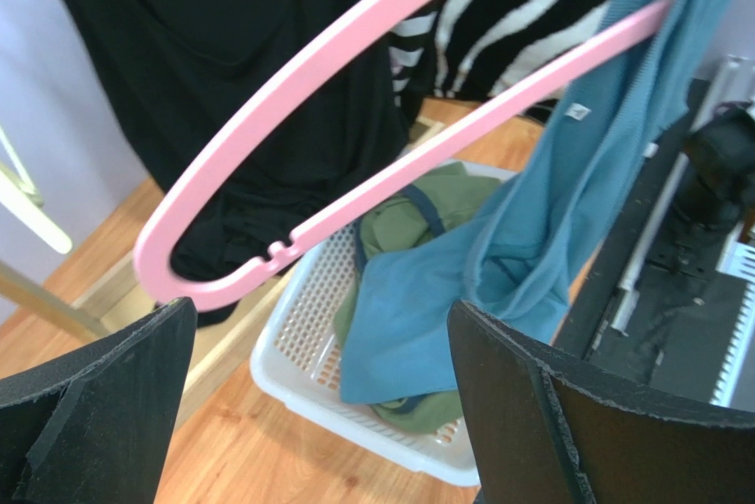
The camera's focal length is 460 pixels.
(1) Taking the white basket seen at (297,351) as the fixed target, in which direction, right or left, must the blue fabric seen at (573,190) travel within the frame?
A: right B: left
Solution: B: left
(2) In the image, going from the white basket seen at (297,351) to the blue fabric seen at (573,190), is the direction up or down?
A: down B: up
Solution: B: up
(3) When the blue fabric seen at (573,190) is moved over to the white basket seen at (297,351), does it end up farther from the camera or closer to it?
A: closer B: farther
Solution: B: farther
